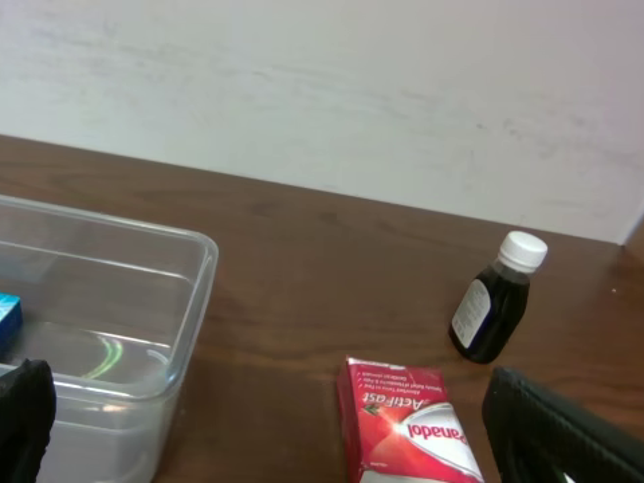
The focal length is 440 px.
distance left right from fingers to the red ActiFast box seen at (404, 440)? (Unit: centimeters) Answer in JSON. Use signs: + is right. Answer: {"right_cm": 7.7}
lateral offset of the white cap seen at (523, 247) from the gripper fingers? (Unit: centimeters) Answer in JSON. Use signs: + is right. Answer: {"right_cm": 19.1}
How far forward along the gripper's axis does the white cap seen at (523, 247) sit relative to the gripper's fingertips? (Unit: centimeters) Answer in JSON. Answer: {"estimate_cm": 22.4}
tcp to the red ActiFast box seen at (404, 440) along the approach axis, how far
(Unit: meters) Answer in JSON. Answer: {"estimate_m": 0.106}
